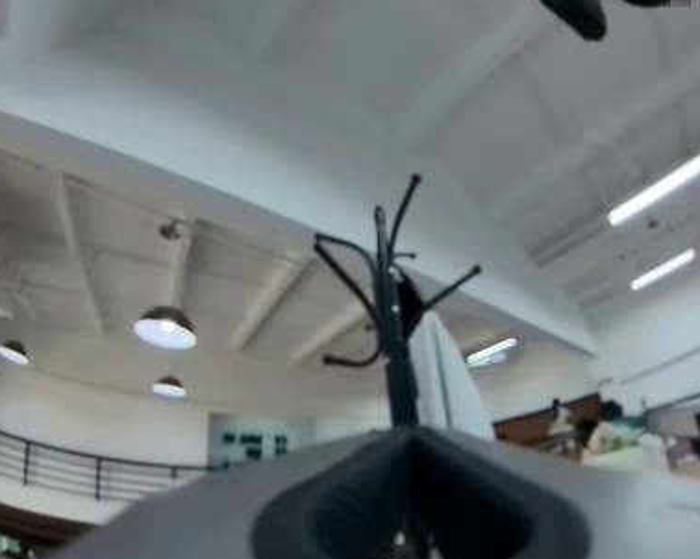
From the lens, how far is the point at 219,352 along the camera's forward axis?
18.752 feet

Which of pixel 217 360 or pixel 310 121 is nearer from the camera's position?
pixel 310 121

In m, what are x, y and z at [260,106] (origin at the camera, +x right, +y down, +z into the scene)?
(-0.590, -1.068, 1.604)

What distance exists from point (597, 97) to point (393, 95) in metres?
2.082

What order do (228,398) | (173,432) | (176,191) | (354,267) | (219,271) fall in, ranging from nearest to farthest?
(176,191) < (354,267) < (219,271) < (173,432) < (228,398)

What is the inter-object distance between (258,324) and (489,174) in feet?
14.827

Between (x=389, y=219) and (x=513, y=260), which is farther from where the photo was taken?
(x=513, y=260)

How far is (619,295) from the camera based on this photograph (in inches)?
157.13

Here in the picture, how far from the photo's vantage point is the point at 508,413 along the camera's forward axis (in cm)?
522.1

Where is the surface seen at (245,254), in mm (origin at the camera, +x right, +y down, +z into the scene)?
(-1422, -339, 3790)

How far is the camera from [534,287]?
309.4 cm

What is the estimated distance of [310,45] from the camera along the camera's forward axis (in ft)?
6.104

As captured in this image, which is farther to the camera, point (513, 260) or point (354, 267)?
point (513, 260)

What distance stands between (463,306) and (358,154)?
1410 millimetres

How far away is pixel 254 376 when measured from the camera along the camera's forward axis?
19.519 feet

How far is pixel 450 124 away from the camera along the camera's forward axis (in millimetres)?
2387

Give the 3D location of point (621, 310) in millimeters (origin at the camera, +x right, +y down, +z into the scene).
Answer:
(5275, 575, 3882)

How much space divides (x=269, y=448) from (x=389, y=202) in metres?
6.840

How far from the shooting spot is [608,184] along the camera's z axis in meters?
2.573

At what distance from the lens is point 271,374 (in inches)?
242.68

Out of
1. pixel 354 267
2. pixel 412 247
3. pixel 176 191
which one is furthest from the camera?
pixel 412 247

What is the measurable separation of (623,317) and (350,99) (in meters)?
6.009

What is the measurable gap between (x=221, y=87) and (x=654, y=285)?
692.6 cm
